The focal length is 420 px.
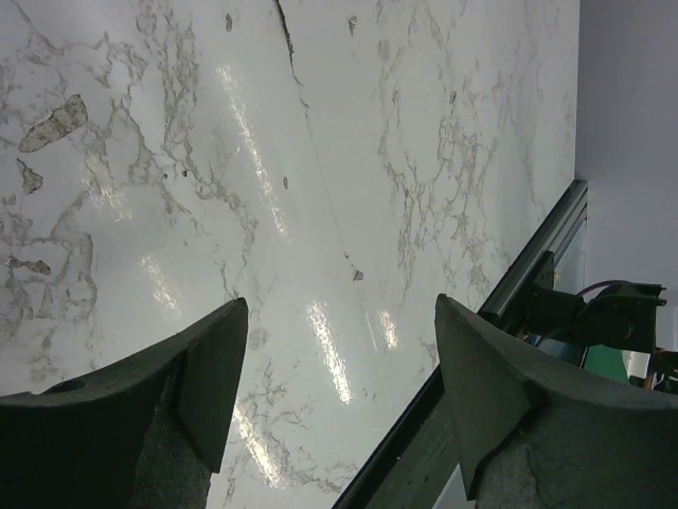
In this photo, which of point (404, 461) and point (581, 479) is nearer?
point (581, 479)

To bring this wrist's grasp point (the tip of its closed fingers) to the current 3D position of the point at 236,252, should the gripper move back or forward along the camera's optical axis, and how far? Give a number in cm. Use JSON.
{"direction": "forward", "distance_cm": 5.9}

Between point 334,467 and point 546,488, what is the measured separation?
263 millimetres

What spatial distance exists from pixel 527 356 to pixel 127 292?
0.15 m

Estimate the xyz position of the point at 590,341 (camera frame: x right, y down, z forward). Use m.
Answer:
(0.283, 0.099, 0.474)

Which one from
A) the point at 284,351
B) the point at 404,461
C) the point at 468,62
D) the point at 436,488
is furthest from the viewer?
the point at 436,488

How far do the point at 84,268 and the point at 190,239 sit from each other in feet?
0.15

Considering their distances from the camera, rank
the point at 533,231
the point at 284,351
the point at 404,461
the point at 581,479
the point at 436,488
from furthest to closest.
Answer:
the point at 533,231
the point at 436,488
the point at 404,461
the point at 284,351
the point at 581,479

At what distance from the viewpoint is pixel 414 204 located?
0.32 m

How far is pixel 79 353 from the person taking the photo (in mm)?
162

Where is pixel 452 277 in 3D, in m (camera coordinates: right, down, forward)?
(0.102, 0.020, 0.392)

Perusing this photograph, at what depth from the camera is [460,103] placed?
0.35 meters

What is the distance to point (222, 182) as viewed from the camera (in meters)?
0.20

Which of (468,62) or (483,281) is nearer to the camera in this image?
(468,62)

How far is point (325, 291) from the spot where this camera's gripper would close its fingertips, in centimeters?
11.4

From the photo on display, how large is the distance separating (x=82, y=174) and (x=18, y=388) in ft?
0.27

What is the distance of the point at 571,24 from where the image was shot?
0.53m

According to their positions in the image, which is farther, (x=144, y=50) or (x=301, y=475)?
(x=301, y=475)

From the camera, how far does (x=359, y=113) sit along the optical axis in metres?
0.26

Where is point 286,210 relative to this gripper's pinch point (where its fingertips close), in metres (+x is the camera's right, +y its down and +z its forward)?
(-0.030, -0.043, 0.078)

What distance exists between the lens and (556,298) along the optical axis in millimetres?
514

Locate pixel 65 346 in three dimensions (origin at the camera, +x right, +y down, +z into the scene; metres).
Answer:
(-0.107, 0.034, 0.157)

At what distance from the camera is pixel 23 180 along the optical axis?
0.457ft

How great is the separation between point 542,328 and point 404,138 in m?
0.35

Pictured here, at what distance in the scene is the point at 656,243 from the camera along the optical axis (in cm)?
70.1

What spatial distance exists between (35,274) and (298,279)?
12.7cm

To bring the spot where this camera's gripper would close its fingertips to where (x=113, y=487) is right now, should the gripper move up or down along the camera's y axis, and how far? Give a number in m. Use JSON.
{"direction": "down", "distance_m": 0.019}
